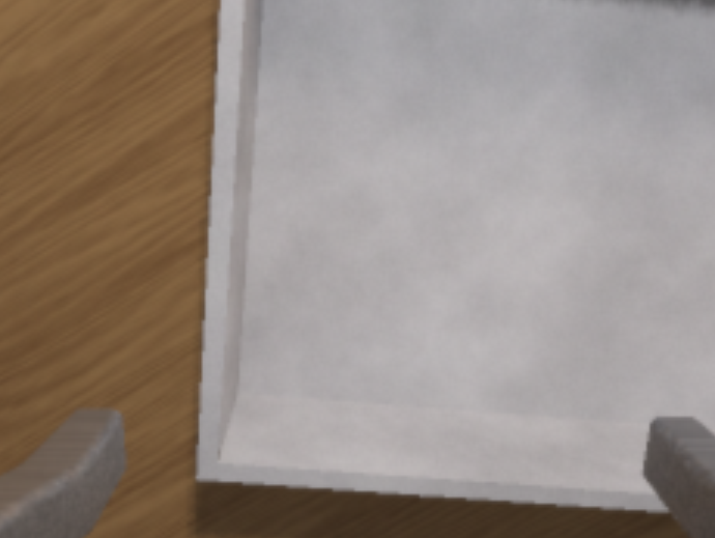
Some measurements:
| nearer the camera, point (470,464) or point (132,458) | point (470,464) |
| distance from camera to the bin at (673,132) (centimetres) | 23 |
| viewer distance to point (51,85) (centimetres) | 22 |
| camera depth of point (29,244) (centimetres) | 23 |
| distance from camera to point (79,241) (centimetres) | 23 |
